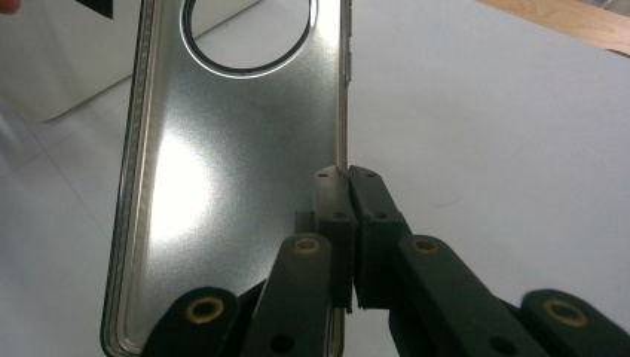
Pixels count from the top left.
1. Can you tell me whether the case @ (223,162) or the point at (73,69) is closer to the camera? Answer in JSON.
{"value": "case @ (223,162)"}
